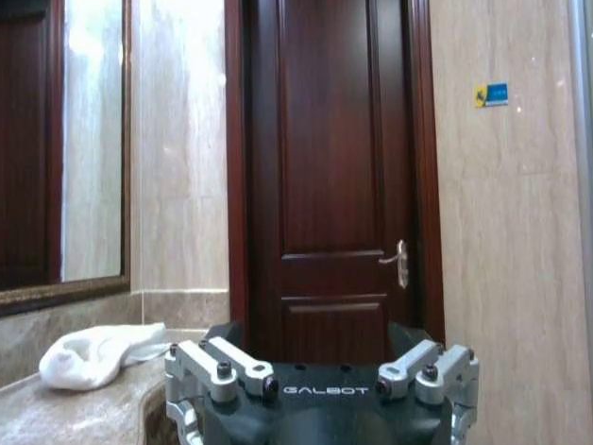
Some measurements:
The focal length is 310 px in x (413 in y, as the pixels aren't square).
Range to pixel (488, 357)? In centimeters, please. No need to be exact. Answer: Relative to the camera, pixel (488, 357) sits at a depth of 113 centimeters.
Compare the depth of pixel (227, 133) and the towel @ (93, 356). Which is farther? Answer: Of pixel (227, 133) and the towel @ (93, 356), the more remote from the camera is pixel (227, 133).
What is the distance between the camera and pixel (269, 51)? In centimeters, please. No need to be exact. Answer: Seen from the camera, pixel (269, 51) lies at a depth of 141 centimeters.
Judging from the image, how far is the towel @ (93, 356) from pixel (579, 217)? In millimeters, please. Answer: The distance from the towel @ (93, 356) to pixel (579, 217) is 1614 millimeters.
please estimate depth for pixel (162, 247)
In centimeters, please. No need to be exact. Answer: Looking through the camera, pixel (162, 247) is about 131 centimeters away.
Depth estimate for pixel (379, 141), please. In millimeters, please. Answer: Measured from the camera, pixel (379, 141) is 1330 millimeters away.
